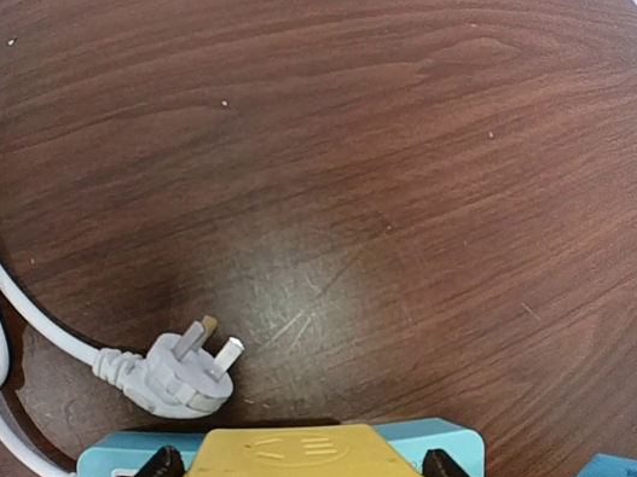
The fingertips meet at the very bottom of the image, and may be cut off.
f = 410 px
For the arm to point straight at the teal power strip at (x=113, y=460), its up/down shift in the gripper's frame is 3.0 centimetres down.
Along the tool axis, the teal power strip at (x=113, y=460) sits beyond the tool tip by 2.0 centimetres.
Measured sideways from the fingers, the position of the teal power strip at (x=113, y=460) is 6.9 centimetres left.
